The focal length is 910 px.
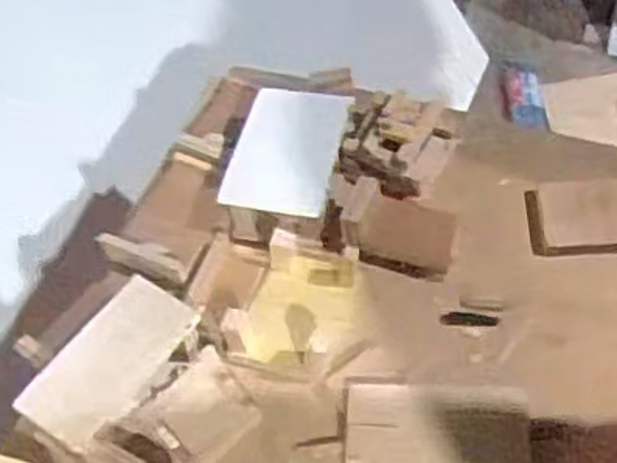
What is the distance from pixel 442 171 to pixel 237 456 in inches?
12.44

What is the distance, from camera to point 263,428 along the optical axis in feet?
2.251

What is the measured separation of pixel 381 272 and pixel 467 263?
7.3cm

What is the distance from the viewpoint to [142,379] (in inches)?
27.41

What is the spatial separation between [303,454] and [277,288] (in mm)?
140

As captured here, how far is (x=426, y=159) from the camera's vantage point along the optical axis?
0.819 m

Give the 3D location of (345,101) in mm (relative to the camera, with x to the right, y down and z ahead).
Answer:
(33, -114, 797)

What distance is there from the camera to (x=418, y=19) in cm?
190.9

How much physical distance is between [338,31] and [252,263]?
3.808ft

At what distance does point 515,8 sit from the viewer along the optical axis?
1999 millimetres

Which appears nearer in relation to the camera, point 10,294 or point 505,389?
point 505,389

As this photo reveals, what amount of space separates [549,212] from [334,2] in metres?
1.131

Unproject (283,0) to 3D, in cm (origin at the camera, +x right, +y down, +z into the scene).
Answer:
(-4.7, -44.2, 175.5)

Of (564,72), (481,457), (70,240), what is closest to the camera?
(481,457)

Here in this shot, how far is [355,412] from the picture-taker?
2.239 feet

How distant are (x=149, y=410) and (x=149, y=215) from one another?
192 mm

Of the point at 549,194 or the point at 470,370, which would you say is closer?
the point at 470,370

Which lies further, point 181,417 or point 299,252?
point 299,252

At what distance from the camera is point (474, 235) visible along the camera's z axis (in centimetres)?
77.4

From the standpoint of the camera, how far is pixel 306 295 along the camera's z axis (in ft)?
2.441

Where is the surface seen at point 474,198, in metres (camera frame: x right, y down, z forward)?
(0.149, -0.030, 0.811)

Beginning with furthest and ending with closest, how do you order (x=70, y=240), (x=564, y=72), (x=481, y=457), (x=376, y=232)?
1. (x=564, y=72)
2. (x=70, y=240)
3. (x=376, y=232)
4. (x=481, y=457)

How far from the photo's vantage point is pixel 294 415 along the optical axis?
2.272 feet
